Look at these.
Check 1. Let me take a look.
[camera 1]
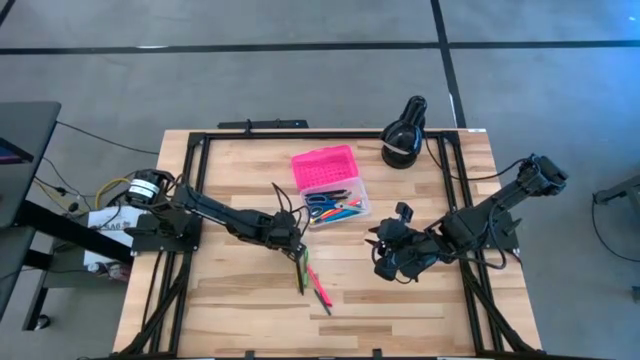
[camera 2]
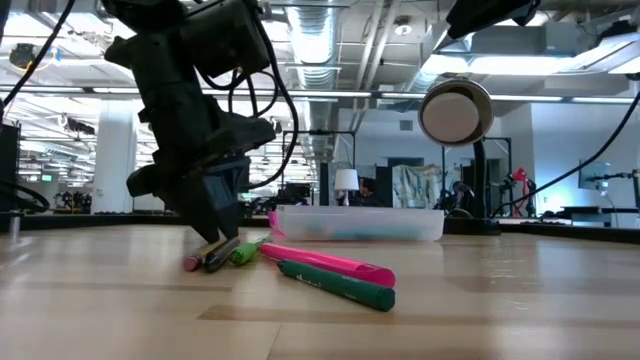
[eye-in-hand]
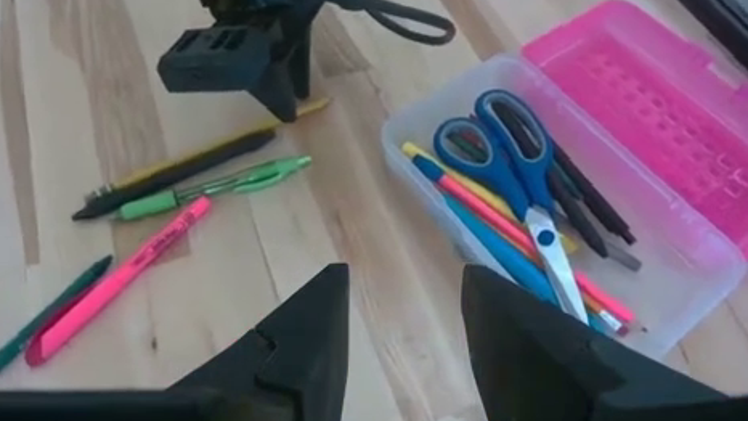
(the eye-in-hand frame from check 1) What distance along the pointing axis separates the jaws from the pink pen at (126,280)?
About 7.2 inches.
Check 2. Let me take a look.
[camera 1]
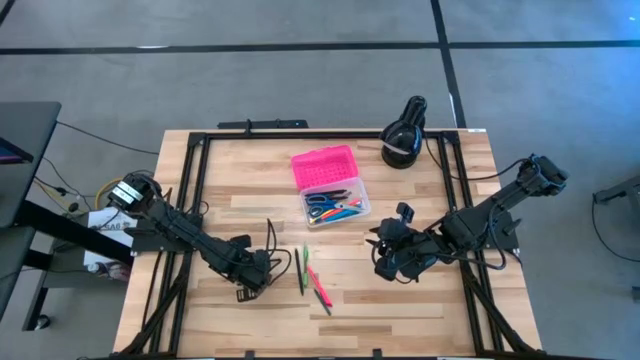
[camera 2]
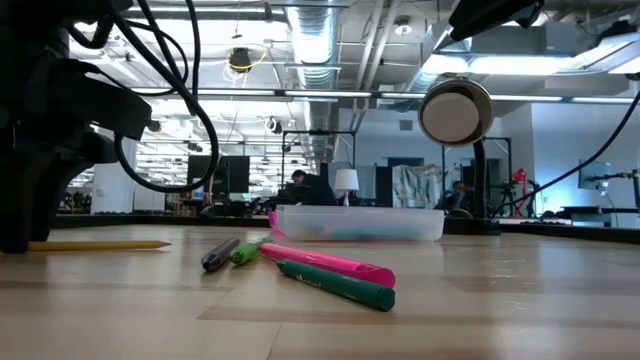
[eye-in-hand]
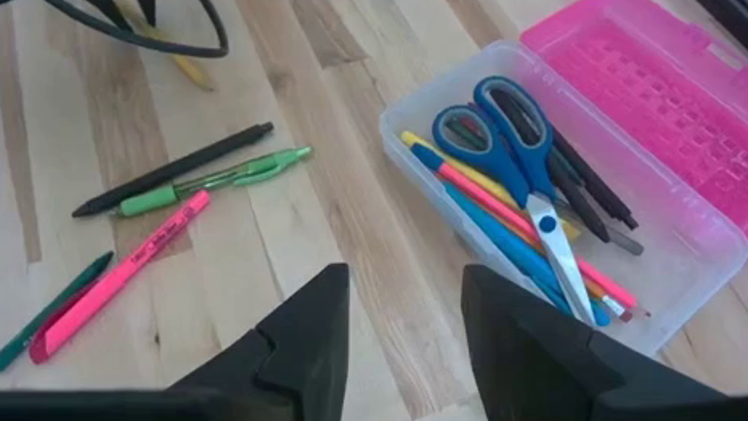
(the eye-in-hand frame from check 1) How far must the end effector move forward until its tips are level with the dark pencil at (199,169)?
About 9.9 inches.
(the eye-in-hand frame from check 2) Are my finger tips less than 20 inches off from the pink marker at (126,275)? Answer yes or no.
Yes.
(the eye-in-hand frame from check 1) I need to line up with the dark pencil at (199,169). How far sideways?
Left: 4.8 inches.
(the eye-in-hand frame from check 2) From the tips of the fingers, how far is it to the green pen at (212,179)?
About 10.7 inches.
